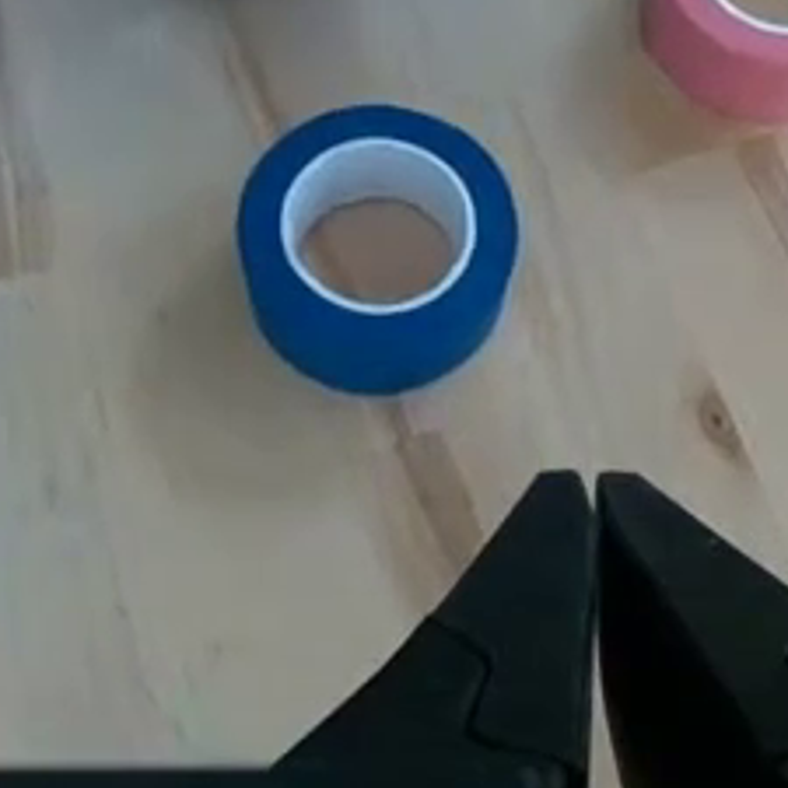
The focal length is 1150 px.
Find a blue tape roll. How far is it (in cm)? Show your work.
Location: (365, 152)
Endpoints: (378, 106), (378, 394)
Apparent size = 394 − 106 = 288 px
Actual size ≈ 6.4 cm
Distance = focal length × actual size / apparent size = 1150 × 6.4 / 288 = 25.6 cm
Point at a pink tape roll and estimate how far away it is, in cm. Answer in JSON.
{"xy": [758, 68], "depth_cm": 28.0}
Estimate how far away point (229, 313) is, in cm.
26.1
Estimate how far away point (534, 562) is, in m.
0.084
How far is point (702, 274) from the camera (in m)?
0.280
